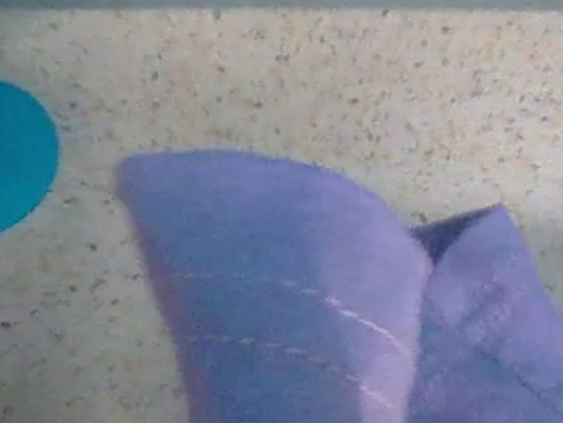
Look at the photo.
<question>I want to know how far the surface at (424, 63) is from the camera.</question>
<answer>The z-distance from the camera to the surface at (424, 63) is 14.2 in.</answer>
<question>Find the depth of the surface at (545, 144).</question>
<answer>From the lens, the surface at (545, 144) is about 13.5 in away.</answer>
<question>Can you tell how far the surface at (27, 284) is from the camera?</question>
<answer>The surface at (27, 284) is at a depth of 12.2 in.</answer>
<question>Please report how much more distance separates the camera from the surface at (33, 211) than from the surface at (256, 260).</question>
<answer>The depth gap between the surface at (256, 260) and the farther surface at (33, 211) is 8.7 in.</answer>
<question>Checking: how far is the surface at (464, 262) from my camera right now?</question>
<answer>The camera sees the surface at (464, 262) at a depth of 12.1 in.</answer>
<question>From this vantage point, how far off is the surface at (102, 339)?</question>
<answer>Measured from the camera, the surface at (102, 339) is 11.9 in away.</answer>
